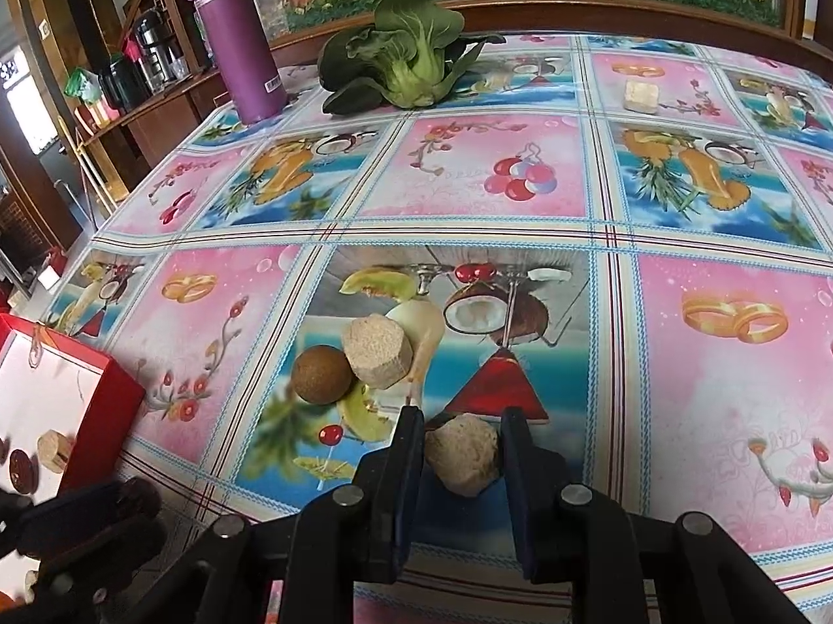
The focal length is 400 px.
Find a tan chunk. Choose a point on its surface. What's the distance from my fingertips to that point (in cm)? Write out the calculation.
Where the fingertips would meet: pixel (465, 425), depth ~ 12.9 cm
Tan chunk: pixel (377, 348), depth ~ 14.0 cm
Forward = object depth - fingertip depth = 14.0 - 12.9 = 1.1 cm
Right of the fingertips ~ -3.1 cm
Down from the fingertips ~ -2.4 cm
Distance = sqrt(forward**2 + right**2 + down**2) = sqrt(1.1**2 + (-3.1)**2 + (-2.4)**2) = 4.1 cm
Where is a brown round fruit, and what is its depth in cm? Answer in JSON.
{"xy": [323, 375], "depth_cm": 13.3}
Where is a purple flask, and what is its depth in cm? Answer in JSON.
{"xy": [257, 95], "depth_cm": 35.4}
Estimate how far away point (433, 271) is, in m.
0.177
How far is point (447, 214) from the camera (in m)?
0.202
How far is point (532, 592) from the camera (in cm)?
9.4
